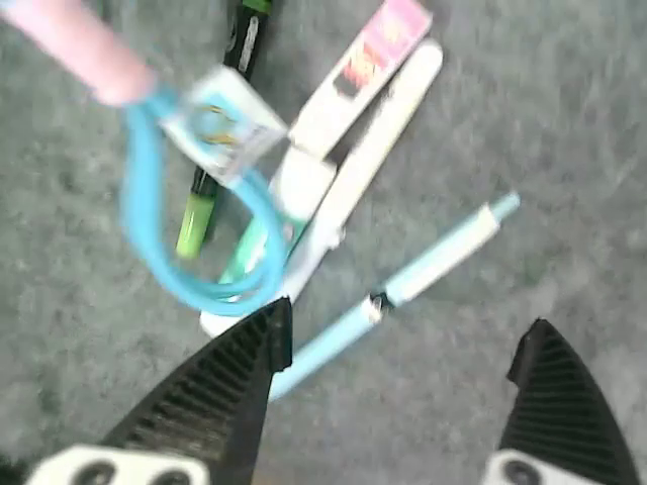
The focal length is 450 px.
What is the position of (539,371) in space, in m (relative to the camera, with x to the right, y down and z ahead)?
(0.045, 0.028, 0.101)

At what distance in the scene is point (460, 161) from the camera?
0.181 metres

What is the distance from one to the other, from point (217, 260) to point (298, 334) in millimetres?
50

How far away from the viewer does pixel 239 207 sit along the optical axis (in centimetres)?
18.8

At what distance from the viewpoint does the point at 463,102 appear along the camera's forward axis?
174 mm

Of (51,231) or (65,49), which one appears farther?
(51,231)

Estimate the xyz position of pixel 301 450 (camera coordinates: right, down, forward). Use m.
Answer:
(-0.016, 0.104, 0.228)

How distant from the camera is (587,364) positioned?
0.209m

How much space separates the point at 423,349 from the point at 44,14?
180 millimetres

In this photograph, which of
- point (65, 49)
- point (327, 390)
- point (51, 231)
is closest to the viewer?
point (65, 49)

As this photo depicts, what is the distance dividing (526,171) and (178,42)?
14.2cm

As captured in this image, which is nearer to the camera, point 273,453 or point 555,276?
point 555,276

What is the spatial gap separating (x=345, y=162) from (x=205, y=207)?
5.8 centimetres

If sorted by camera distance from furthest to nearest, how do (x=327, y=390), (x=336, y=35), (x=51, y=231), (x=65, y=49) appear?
(x=327, y=390), (x=51, y=231), (x=336, y=35), (x=65, y=49)

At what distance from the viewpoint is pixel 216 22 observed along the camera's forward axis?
16.6 cm

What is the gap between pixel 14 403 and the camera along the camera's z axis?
221 mm

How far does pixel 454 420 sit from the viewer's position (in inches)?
8.69

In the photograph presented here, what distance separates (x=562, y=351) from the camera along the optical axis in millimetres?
106

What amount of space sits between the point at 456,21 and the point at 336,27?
1.71 inches

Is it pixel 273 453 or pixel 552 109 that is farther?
pixel 273 453

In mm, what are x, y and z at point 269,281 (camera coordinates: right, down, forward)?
(-24, 15, 175)

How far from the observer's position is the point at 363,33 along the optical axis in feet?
0.504
